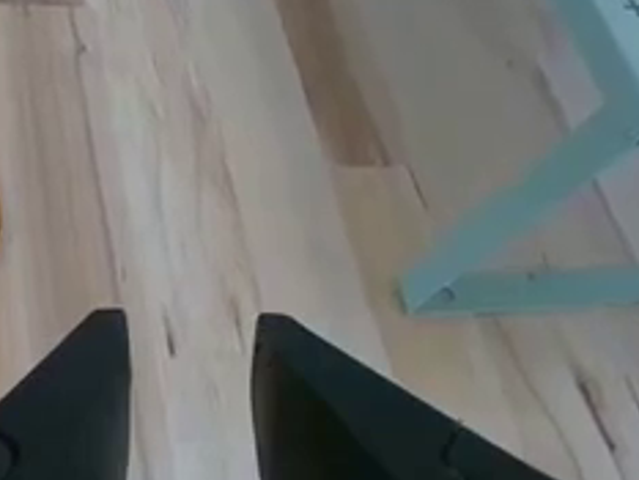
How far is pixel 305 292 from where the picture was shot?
0.344 metres

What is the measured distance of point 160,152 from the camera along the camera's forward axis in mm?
349

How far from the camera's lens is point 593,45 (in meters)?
0.262

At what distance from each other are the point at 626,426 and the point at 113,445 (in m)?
0.325

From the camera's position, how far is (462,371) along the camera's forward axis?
0.355 metres

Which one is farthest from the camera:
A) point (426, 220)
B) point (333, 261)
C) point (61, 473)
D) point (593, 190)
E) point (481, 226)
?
point (593, 190)

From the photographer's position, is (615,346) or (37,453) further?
(615,346)

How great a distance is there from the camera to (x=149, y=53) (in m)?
0.372

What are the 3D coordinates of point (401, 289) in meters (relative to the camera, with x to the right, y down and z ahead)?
(0.030, 0.019, 0.362)

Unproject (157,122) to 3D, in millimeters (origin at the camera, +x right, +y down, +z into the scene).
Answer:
(-65, -48, 355)

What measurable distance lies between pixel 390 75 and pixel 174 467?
21.4cm

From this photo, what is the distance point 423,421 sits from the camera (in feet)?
0.264

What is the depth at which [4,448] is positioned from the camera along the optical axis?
2.61 inches

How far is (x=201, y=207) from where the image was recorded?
1.127 feet

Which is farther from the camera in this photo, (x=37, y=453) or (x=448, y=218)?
(x=448, y=218)

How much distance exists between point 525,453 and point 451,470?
0.289 metres

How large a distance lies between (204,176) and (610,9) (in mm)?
156

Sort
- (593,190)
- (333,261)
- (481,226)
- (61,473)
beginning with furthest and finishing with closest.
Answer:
(593,190)
(333,261)
(481,226)
(61,473)

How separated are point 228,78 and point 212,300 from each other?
10.8 centimetres

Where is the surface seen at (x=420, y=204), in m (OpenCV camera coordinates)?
(0.040, -0.015, 0.388)

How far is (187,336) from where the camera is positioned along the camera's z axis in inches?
12.39

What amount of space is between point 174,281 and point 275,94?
10.7 centimetres

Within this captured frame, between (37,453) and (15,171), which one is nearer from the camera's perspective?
(37,453)
